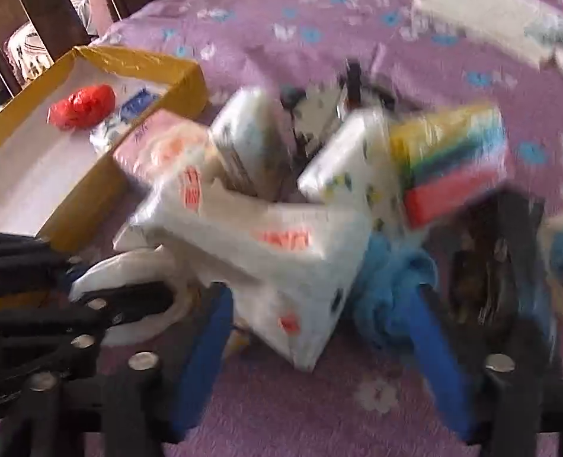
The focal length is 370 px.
Which sits further from the lens, point (x=265, y=330) or point (x=374, y=47)?
point (x=374, y=47)
distance camera the striped sponge pack at (x=450, y=158)
Give it in cm. Number only.
16.7
i need the depth for point (x=355, y=105)
Give it in cm. Number only.
20.3
What distance separates point (x=237, y=406) from the camera? Give it in cm. Number only.
17.5
What's the camera depth reading for point (x=421, y=146)? Give it in cm. Number only.
16.2
How much distance separates the camera from point (x=362, y=162)? Give it in cm. Number only.
16.2
